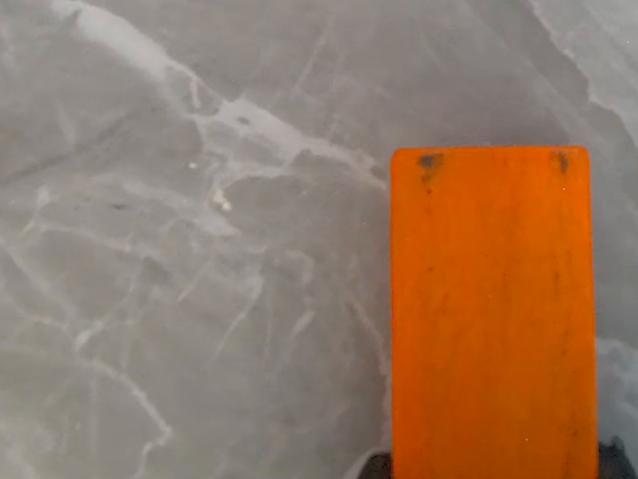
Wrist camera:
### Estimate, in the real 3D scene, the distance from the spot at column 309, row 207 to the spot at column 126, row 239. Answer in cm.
3.2cm

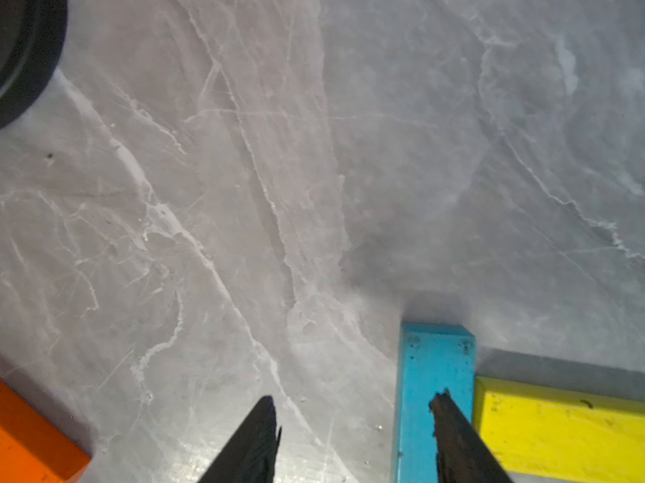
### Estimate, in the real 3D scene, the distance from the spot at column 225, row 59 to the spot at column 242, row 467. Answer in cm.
14.8cm

